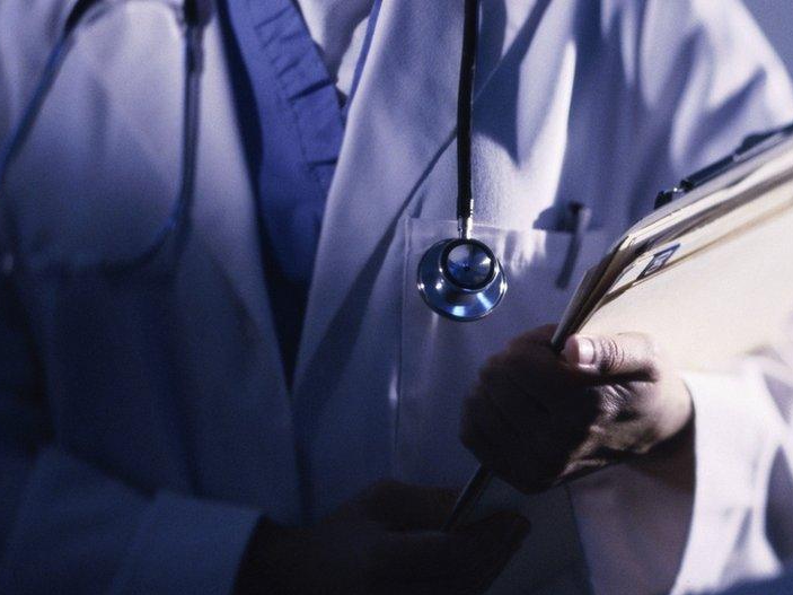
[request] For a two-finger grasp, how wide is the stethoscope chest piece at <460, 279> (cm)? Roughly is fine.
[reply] It measures about 5 cm.
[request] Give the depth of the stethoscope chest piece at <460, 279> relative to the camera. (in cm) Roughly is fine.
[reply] The depth is 49 cm.
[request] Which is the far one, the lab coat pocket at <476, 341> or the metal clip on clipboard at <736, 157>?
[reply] Looks like the lab coat pocket.
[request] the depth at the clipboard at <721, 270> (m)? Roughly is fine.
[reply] The depth is 0.44 m.
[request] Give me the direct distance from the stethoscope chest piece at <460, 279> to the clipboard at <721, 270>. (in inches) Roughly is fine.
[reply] I'd say 5 in.
